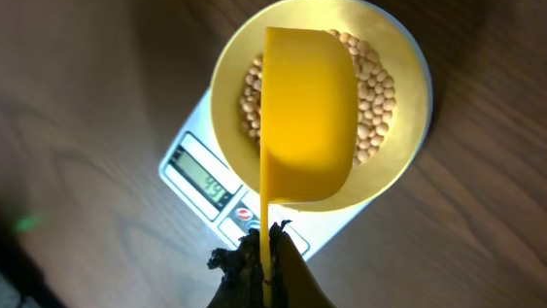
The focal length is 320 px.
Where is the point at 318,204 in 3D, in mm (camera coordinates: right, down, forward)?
(26, 29, 185)

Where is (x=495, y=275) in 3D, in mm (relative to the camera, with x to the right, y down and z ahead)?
(161, 88, 239)

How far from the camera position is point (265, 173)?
93mm

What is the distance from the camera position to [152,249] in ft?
1.08

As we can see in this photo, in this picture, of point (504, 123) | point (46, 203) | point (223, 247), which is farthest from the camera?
point (46, 203)

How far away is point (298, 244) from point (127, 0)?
270 millimetres

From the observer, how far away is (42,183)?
0.36 metres

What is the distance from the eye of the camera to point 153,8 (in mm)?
279

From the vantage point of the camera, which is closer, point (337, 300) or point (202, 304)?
point (337, 300)

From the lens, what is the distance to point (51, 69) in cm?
32.7

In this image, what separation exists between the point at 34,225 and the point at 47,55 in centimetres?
21.1

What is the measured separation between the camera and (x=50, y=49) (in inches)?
12.70

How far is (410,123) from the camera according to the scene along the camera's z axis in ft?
0.56

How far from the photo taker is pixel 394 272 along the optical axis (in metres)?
0.26

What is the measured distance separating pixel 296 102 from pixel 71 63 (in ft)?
1.06

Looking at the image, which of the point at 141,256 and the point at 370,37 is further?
the point at 141,256

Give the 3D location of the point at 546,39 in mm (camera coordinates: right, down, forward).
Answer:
(172, -72, 205)

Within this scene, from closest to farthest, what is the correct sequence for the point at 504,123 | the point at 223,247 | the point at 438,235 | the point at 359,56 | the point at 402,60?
the point at 402,60 < the point at 359,56 < the point at 504,123 < the point at 438,235 < the point at 223,247

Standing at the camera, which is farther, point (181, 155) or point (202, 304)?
point (202, 304)

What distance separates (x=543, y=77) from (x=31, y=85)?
46.9 cm

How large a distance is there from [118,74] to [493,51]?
1.028 feet

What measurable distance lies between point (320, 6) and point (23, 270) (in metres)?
0.48

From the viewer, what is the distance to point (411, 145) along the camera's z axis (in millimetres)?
163
